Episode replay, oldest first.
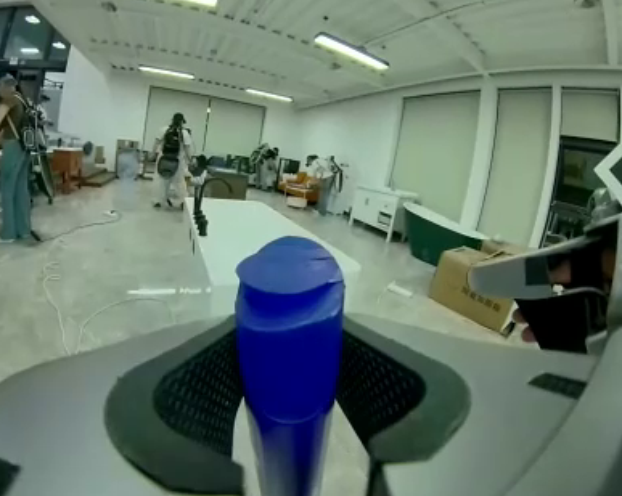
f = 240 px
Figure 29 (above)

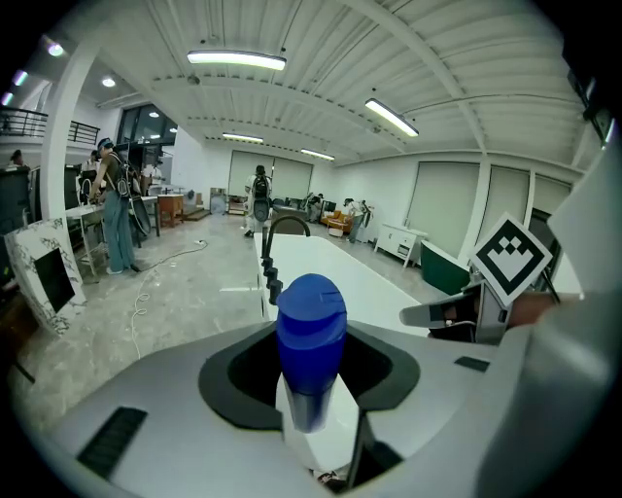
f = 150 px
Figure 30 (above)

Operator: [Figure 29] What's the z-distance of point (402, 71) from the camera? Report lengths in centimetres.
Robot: 339
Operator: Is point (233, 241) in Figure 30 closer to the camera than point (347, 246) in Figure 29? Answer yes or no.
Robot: yes
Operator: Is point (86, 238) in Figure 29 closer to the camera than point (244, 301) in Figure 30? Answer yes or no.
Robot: no
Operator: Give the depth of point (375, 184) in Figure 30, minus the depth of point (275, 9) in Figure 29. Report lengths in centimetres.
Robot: 213
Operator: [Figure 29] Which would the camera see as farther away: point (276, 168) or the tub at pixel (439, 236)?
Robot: point (276, 168)
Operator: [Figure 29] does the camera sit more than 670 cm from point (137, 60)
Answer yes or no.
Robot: no
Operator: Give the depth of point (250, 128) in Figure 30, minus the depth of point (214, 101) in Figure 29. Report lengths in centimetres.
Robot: -153
